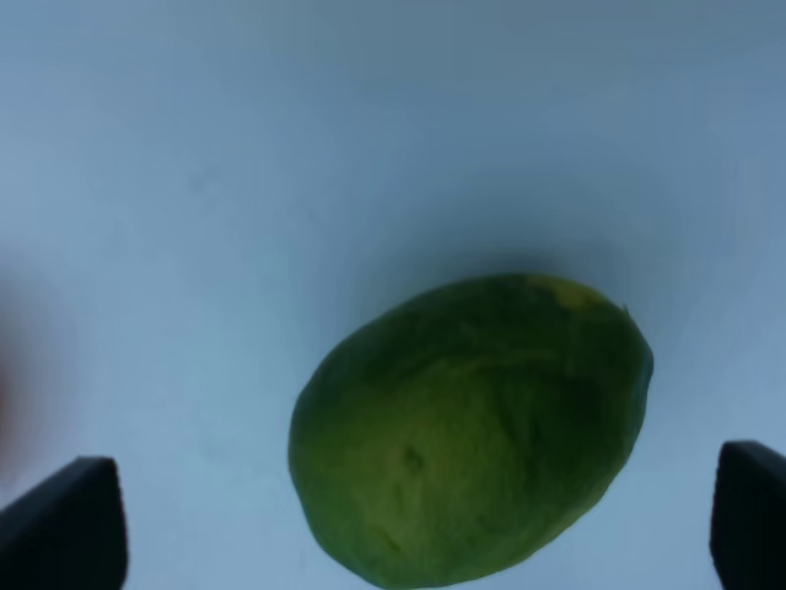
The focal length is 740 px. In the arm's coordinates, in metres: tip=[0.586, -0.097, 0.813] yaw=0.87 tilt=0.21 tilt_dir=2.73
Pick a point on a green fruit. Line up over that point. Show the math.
Green fruit: at (457, 433)
Spot straight below the gripper: (421, 442)
Error right in the picture ~ 0.007 m
Error up in the picture ~ 0.002 m
Picture right, in the arm's axes = (cos(yaw), sin(yaw)) = (cos(0.87), sin(0.87)) = (0.645, 0.764)
Picture up, in the arm's axes = (-sin(yaw), cos(yaw)) = (-0.764, 0.645)
Move = error right * picture right + error up * picture up = 0.007 * (0.645, 0.764) + 0.002 * (-0.764, 0.645) = (0.003, 0.007) m
Target = tip + move = (0.586, -0.097) + (0.003, 0.007) = (0.589, -0.090) m
Distance to move = sqrt(0.003**2 + 0.007**2) = 0.008 m
Lined up already (within 0.02 m)? 0.008 < 0.02, so yes
